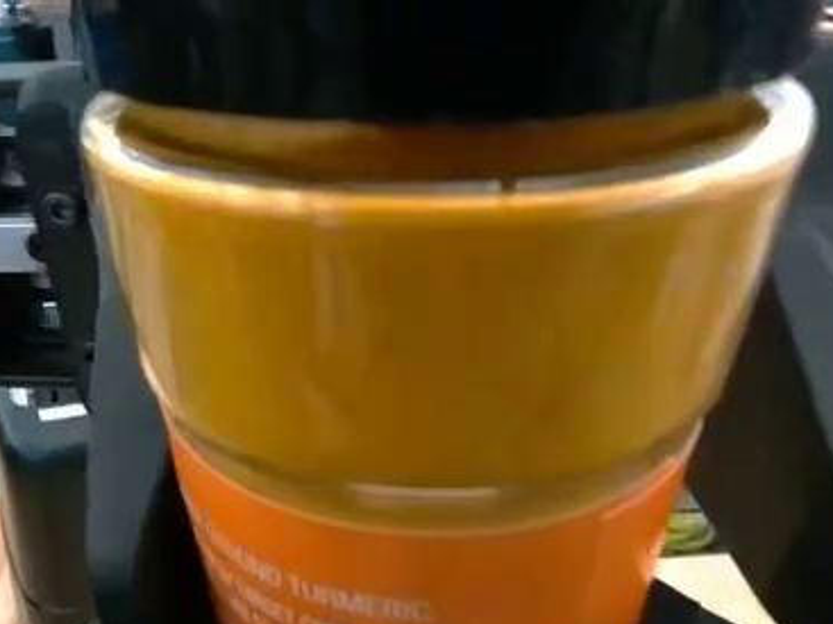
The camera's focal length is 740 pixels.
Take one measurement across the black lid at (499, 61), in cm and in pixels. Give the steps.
Real size ≈ 4.6 cm
Opposite edges: (94, 61), (800, 61)
Size in the image = 800 − 94 = 706 px
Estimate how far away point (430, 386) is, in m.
0.046
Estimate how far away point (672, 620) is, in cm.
7.1
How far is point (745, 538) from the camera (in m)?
0.078
